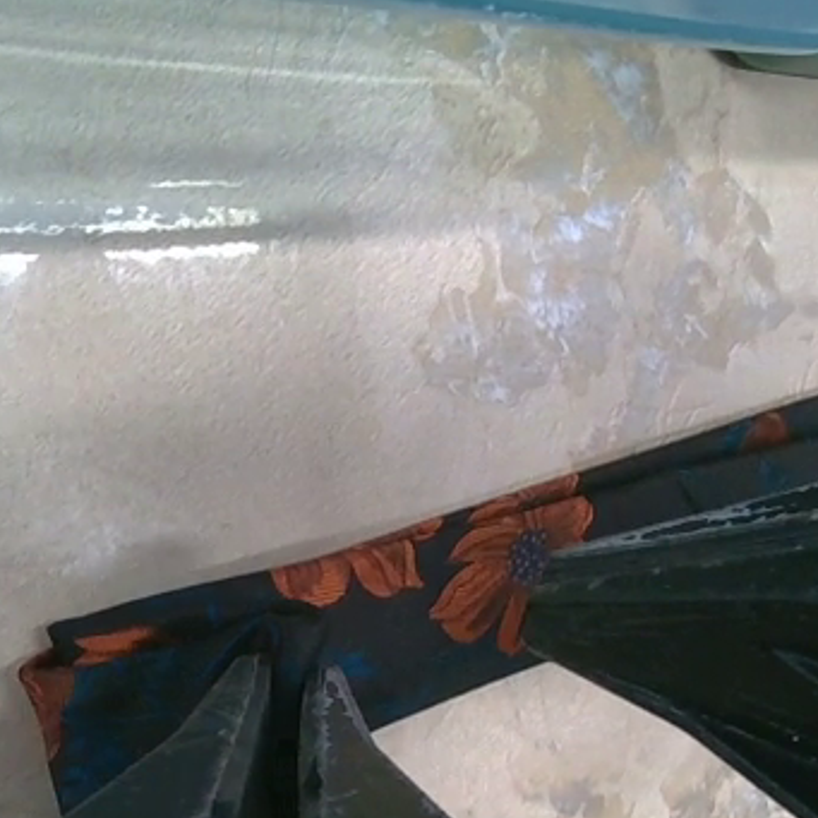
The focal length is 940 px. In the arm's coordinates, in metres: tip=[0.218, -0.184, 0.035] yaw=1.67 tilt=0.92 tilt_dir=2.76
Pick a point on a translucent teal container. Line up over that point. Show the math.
Translucent teal container: pixel (785, 1)
Spot straight below the gripper: (227, 661)
Error right in the picture ≈ 0.047 m
Error up in the picture ≈ 0.098 m
Picture right, in the arm's axes = (cos(yaw), sin(yaw)) = (cos(1.67), sin(1.67)) = (-0.099, 0.995)
Picture up, in the arm's axes = (-sin(yaw), cos(yaw)) = (-0.995, -0.099)
Move = error right × picture right + error up × picture up = 0.047 × (-0.099, 0.995) + 0.098 × (-0.995, -0.099) = (-0.102, 0.037) m
New position = tip + move = (0.218, -0.184) + (-0.102, 0.037) = (0.116, -0.147) m
Distance to move = √((-0.102)² + 0.037²) = 0.109 m
Lined up before the move (within 0.02 m)? 0.109 ≥ 0.02, so no
